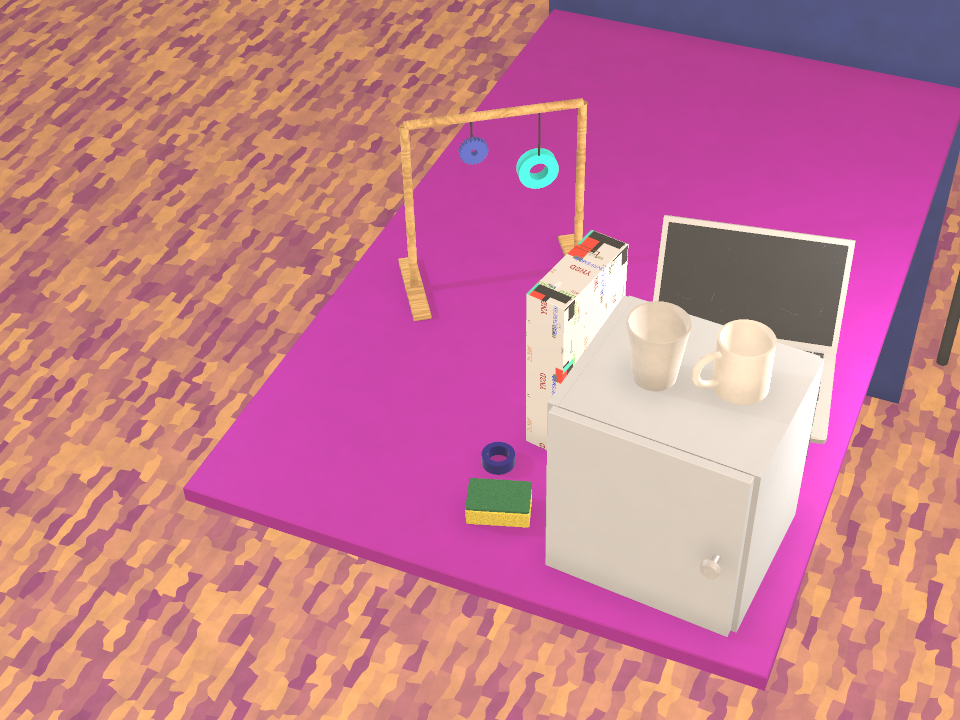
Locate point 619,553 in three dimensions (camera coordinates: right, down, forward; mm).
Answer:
(187, 259, 1972)

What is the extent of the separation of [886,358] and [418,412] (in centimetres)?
156.7

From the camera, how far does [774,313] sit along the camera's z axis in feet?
7.776

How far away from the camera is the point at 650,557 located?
1945 mm

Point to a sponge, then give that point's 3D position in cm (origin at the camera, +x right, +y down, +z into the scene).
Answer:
(499, 502), at (2.8, 20.4, 211.2)

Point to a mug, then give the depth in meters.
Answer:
(740, 362), 1.819 meters

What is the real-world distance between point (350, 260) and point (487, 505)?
6.448 feet

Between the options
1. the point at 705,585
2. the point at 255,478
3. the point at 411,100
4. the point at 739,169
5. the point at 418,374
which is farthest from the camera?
the point at 411,100

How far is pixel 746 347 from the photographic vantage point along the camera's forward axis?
6.208 ft

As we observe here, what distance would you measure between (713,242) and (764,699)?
1049mm

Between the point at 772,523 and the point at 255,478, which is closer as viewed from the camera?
the point at 772,523

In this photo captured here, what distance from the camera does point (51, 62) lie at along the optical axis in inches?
187.55

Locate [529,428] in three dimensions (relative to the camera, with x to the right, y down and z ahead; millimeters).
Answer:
(75, 103, 2228)

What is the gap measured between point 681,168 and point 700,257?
17.38 inches

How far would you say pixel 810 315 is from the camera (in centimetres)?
235.8

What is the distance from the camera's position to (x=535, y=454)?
2.230 metres

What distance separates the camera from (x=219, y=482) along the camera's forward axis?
220.0cm

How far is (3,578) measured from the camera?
3.193m

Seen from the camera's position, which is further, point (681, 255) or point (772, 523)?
point (681, 255)
